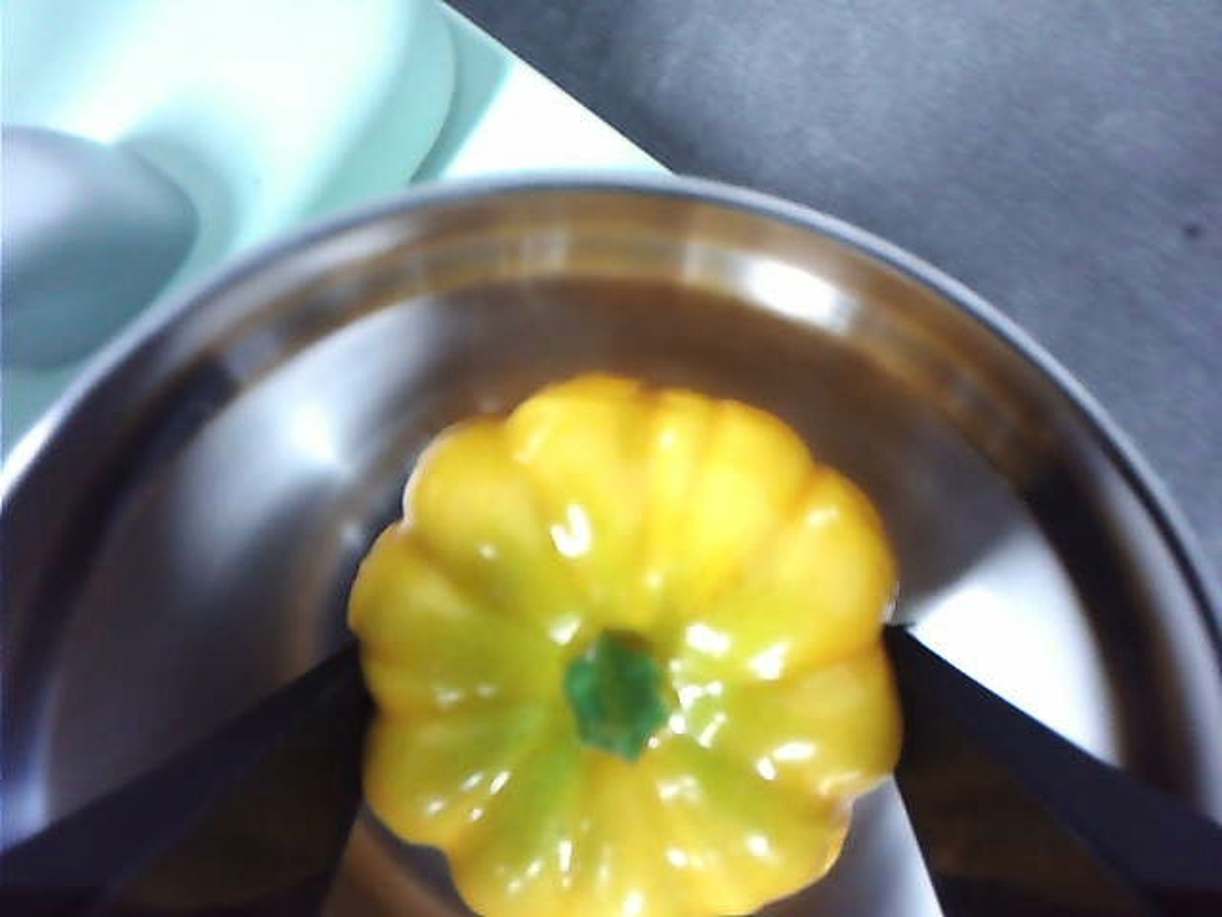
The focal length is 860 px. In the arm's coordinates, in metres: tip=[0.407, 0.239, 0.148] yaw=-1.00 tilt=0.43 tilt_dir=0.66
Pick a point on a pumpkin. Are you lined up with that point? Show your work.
Pumpkin: at (627, 639)
Where the gripper would land: (633, 662)
Gap right in the image ≈ 0.000 m
Gap up in the image ≈ 0.007 m
Image right, in the arm's axes = (cos(yaw), sin(yaw)) = (cos(-1.00), sin(-1.00)) = (0.540, -0.841)
Image up, in the arm's axes = (-sin(yaw), cos(yaw)) = (0.841, 0.540)
Move = gap right × image right + gap up × image up = 0.000 × (0.540, -0.841) + 0.007 × (0.841, 0.540) = (0.006, 0.004) m
Target = tip + move = (0.407, 0.239) + (0.006, 0.004) = (0.413, 0.243) m
Length of the move = √(0.006² + 0.004²) = 0.007 m
Lined up (within 0.02 m)? 0.007 < 0.02, so yes
